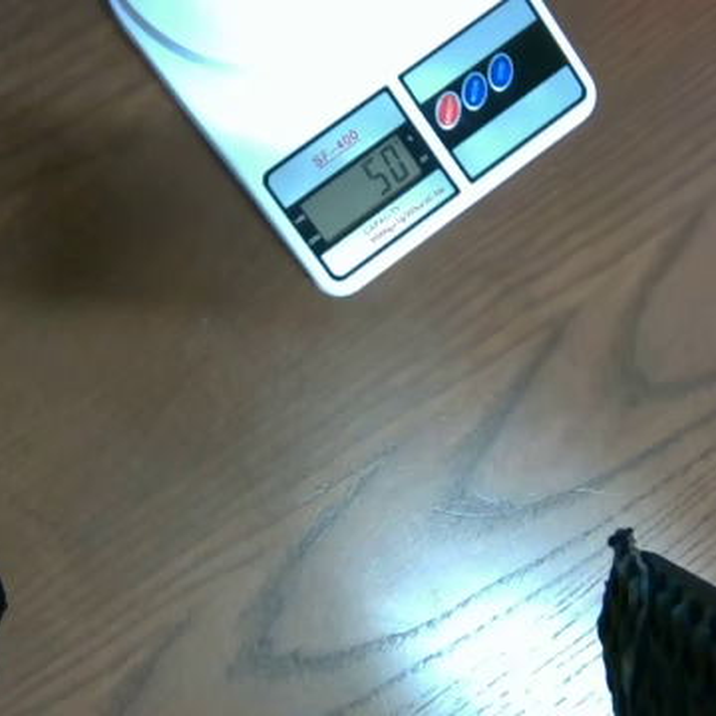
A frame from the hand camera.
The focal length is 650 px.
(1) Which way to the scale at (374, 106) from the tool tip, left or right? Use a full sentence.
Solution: Relative to my fingers, the scale at (374, 106) is on my right.
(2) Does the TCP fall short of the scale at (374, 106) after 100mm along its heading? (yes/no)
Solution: Yes
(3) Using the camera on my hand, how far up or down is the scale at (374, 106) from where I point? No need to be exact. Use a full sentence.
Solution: From the hand camera's perspective, the scale at (374, 106) is offset from the gripper centerline by 48mm up.
